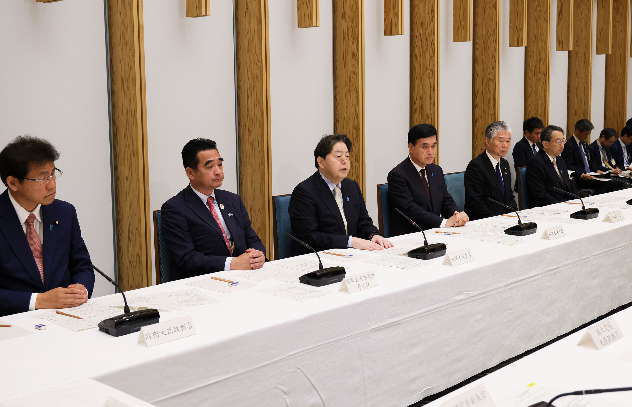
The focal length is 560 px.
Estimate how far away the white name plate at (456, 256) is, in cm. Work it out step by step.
Edges: (442, 263), (472, 255)
True size across the view ≈ 13.6 cm
Size in the image = √((472 - 442)² + (263 - 255)²) = 31 px
Distance = focal length × true size / size in the image = 560 × 13.6 / 31 = 245.7 cm
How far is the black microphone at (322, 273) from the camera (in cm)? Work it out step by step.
Edges: (286, 233), (345, 272)
True size across the view ≈ 27.6 cm
Size in the image = √((345 - 286)² + (272 - 233)²) = 71 px
Distance = focal length × true size / size in the image = 560 × 27.6 / 71 = 217.7 cm
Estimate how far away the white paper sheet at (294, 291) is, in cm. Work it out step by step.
Edges: (257, 290), (332, 291)
True size across the view ≈ 27.8 cm
Size in the image = √((332 - 257)² + (291 - 290)²) = 75 px
Distance = focal length × true size / size in the image = 560 × 27.8 / 75 = 207.6 cm
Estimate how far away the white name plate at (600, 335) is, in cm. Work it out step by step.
Edges: (577, 345), (617, 323)
True size across the view ≈ 12.2 cm
Size in the image = √((617 - 577)² + (345 - 323)²) = 46 px
Distance = focal length × true size / size in the image = 560 × 12.2 / 46 = 148.5 cm
